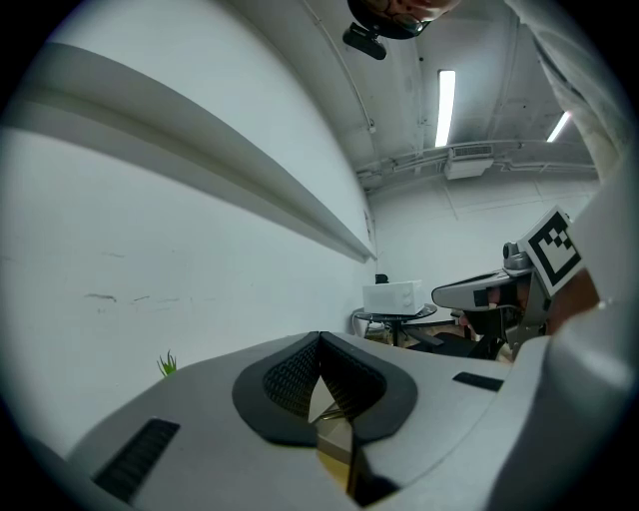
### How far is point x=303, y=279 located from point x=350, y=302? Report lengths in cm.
92.2 centimetres.

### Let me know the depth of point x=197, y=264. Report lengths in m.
0.378 metres.

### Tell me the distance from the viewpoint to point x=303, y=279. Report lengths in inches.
34.1 inches.

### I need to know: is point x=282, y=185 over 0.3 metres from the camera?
Yes.

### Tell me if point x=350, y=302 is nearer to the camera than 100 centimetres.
No.

